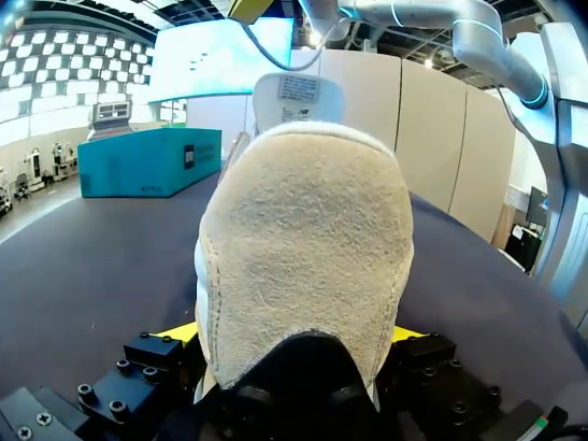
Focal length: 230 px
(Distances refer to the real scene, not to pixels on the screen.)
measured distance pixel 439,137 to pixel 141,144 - 245.6 centimeters
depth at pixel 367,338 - 6.3 centimeters
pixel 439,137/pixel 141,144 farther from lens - Pixel 439,137
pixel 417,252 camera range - 26.7 centimeters
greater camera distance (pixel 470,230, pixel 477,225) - Pixel 477,225
